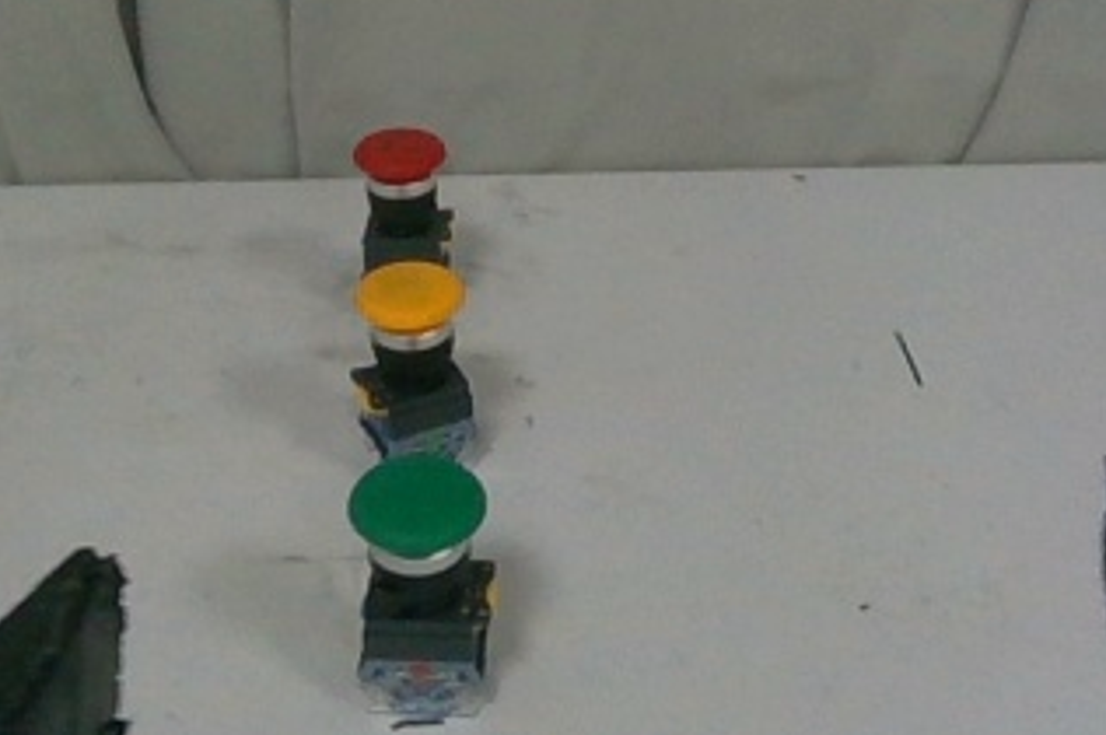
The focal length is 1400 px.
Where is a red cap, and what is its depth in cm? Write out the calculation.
Pixel: (393, 155)
Edge pixels: (355, 155), (446, 155)
Apparent span = 446 - 355 = 91 px
True span ≈ 3.7 cm
Distance from the camera = focal length · true span / apparent span = 1400 · 3.7 / 91 = 56.9 cm
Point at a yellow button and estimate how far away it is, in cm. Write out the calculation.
Pixel: (411, 295)
Edge pixels: (358, 299), (463, 299)
Apparent span = 463 - 358 = 105 px
True span ≈ 3.6 cm
Distance from the camera = focal length · true span / apparent span = 1400 · 3.6 / 105 = 48.0 cm
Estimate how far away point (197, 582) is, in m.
0.466
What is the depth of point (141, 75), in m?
0.669
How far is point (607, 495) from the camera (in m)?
0.498
